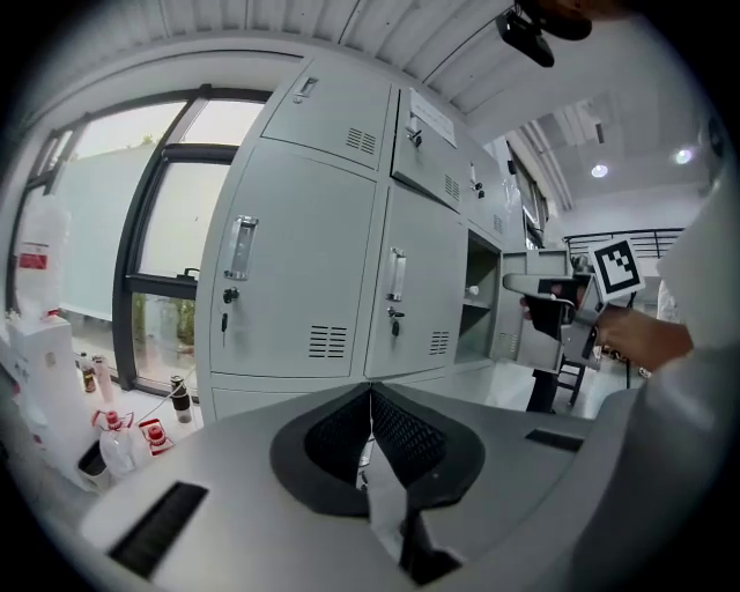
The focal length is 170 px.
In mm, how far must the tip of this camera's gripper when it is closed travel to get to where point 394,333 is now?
218

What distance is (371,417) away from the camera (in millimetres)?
99

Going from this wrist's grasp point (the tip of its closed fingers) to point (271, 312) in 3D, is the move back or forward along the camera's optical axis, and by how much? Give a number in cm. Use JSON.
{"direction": "forward", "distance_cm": 16.4}

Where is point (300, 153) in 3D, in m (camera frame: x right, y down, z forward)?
(-0.137, -0.288, 0.274)

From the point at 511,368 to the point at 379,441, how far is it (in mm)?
858

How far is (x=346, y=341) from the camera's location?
334mm

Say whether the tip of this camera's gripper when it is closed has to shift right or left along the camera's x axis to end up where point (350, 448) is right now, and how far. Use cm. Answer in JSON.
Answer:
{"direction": "left", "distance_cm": 1.8}

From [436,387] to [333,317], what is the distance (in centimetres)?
36.7

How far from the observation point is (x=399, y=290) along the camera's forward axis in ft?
1.206

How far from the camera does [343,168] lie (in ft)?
1.027

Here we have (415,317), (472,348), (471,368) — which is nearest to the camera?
(415,317)

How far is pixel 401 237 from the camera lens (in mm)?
372

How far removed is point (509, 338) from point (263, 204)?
0.832m

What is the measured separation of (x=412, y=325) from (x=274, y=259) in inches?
12.34

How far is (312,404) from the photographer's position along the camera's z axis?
7.9cm

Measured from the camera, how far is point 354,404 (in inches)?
3.45

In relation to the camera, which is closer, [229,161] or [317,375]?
[317,375]

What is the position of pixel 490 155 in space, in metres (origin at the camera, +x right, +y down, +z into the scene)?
(0.568, -0.667, 0.579)

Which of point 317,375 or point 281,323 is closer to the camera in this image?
point 281,323

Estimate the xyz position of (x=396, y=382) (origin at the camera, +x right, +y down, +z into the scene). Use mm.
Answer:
(63, 199, 385)

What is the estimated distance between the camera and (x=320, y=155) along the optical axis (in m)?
0.291

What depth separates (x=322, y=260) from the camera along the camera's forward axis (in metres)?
0.307

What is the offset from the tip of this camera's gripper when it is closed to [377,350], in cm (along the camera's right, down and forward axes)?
(1.0, 5.7, 24.5)

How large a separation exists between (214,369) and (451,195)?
2.280 feet

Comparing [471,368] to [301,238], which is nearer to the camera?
[301,238]

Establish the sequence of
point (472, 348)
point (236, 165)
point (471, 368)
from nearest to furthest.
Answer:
point (236, 165), point (471, 368), point (472, 348)

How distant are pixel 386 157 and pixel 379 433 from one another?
1.639 feet
